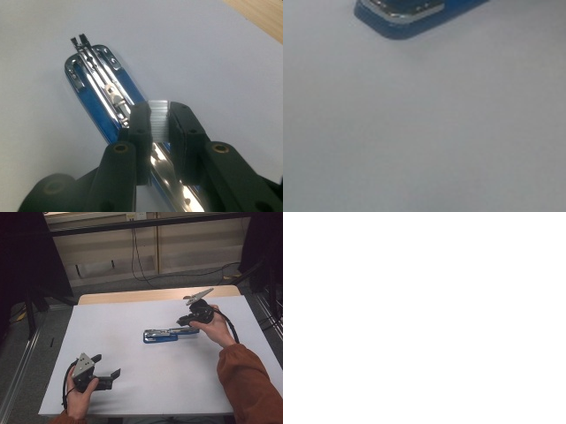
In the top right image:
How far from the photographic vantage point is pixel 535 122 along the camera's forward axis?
0.226m

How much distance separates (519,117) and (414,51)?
84 millimetres

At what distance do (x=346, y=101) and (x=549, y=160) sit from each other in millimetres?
116

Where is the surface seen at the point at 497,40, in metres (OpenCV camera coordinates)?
(0.053, -0.048, 0.284)

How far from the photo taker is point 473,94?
237 mm

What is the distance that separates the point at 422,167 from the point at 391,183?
0.061ft

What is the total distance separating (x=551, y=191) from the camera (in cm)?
19.2

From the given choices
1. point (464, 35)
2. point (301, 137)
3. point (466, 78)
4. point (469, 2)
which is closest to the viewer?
point (301, 137)

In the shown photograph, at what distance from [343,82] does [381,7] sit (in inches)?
2.73

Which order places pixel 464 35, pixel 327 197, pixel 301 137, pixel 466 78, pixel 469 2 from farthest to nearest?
1. pixel 469 2
2. pixel 464 35
3. pixel 466 78
4. pixel 301 137
5. pixel 327 197

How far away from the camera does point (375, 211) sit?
17.0 centimetres

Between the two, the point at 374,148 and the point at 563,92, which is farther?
the point at 563,92

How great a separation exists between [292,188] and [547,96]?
6.36 inches

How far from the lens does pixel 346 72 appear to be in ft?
0.779

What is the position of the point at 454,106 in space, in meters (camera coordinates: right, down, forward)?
(0.017, 0.000, 0.227)

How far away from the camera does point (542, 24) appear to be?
308 millimetres

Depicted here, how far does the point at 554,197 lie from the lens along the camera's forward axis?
0.190m

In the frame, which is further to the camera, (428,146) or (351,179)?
(428,146)

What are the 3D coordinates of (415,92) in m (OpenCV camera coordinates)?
(-0.006, -0.008, 0.231)

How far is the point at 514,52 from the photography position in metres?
0.274

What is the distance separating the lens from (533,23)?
30.8 centimetres

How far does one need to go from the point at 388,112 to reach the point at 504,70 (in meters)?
0.089

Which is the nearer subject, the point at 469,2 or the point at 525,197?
the point at 525,197
